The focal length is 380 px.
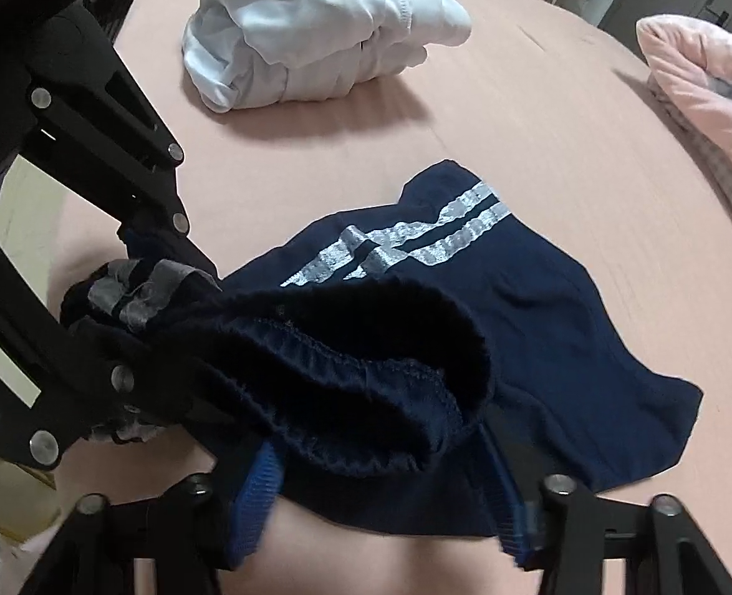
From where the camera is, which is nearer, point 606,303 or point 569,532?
point 569,532

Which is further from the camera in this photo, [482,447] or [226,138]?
[226,138]

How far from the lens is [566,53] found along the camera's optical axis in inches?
20.71

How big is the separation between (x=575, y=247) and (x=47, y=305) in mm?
315

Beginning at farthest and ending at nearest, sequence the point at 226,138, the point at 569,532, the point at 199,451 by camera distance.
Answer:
the point at 226,138 > the point at 199,451 > the point at 569,532

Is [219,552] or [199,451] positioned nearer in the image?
[219,552]

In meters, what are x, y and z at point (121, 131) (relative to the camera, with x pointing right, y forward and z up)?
(-0.073, 0.094, 0.050)

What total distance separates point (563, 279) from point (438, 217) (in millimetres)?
79

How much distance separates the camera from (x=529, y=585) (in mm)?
132

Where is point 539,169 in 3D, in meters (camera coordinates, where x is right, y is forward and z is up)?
(0.138, 0.285, 0.104)

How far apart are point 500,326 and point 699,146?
732 mm

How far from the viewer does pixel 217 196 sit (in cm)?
19.2

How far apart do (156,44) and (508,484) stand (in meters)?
0.38

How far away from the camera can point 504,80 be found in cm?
36.1

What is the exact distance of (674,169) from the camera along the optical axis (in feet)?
1.38

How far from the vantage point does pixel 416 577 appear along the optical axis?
0.13 meters

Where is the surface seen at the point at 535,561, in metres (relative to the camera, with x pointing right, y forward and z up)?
(0.034, 0.062, -0.053)

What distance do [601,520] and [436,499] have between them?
0.09 metres

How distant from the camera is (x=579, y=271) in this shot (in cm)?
20.6

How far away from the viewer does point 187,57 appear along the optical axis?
0.717 feet

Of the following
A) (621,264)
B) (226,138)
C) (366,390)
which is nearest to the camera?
(366,390)

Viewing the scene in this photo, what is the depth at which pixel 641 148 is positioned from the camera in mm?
407
